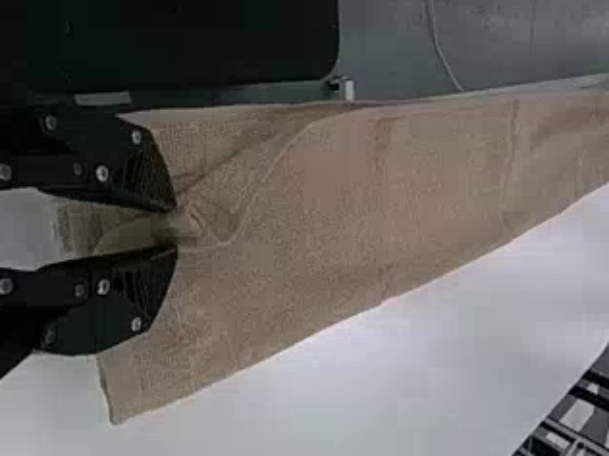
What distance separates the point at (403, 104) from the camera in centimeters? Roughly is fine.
It's about 33 cm away.
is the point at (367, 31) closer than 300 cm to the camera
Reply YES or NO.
YES
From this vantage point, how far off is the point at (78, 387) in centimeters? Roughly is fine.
23 cm from the camera.
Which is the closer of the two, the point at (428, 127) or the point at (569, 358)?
I'd say the point at (428, 127).
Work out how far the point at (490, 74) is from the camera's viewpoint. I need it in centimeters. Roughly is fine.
About 173 cm.
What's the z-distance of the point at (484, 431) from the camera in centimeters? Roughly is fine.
Around 59 cm.
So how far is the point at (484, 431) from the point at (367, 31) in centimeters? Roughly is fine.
I'd say 115 cm.
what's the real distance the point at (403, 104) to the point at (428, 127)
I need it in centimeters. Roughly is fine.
Approximately 4 cm.
